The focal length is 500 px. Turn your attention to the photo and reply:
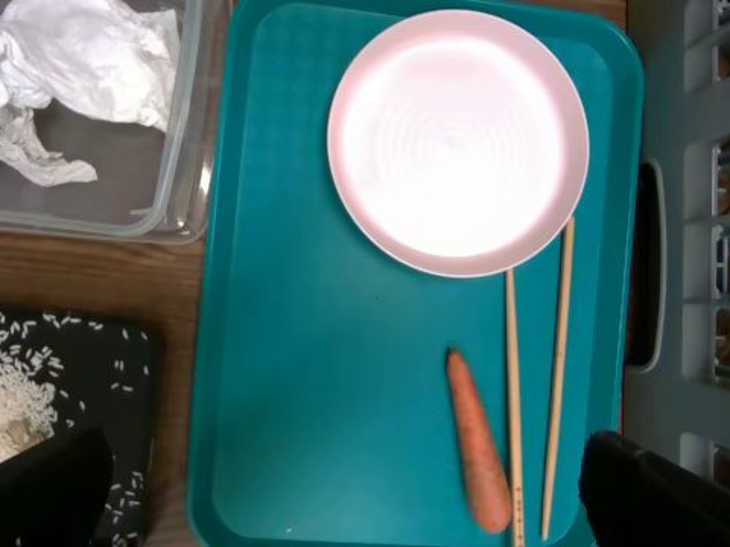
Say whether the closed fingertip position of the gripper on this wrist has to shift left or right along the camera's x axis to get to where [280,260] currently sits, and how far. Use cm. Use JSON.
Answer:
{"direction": "left", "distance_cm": 5.5}

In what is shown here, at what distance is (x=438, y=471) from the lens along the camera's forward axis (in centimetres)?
35.9

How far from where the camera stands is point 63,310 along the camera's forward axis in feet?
1.078

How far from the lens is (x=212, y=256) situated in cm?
32.8

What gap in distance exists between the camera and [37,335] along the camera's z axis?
1.065 feet

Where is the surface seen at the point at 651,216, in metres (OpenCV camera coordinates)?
(0.205, -0.041, 0.358)

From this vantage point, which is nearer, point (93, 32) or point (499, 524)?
point (93, 32)

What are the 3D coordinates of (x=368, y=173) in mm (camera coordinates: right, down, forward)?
(2, -70, 349)

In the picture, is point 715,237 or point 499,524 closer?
point 715,237

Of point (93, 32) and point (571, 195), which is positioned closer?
point (93, 32)

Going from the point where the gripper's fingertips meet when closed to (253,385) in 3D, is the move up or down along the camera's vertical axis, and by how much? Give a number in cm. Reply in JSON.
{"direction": "down", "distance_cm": 4.4}

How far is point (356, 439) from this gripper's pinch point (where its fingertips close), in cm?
27.1

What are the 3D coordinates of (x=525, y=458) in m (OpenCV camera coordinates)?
(0.118, 0.136, 0.366)

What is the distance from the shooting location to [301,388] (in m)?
0.348

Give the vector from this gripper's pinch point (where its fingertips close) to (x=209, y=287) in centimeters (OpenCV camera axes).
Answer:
(-10.0, -2.4, 23.3)

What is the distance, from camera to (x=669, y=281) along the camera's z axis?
34.2cm

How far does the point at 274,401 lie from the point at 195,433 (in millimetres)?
56

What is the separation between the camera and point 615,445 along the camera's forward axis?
87mm

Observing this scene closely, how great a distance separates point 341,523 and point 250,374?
12.5 cm

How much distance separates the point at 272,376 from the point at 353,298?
0.258ft

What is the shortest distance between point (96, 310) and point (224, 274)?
92 millimetres

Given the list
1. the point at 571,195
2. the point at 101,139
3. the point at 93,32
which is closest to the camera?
the point at 93,32

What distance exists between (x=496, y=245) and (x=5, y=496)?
331 millimetres

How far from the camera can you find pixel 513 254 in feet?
1.154

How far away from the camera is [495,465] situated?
342 mm

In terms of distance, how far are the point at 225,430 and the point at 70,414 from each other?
105mm

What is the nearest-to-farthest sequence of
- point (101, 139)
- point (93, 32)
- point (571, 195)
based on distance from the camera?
point (93, 32) < point (101, 139) < point (571, 195)
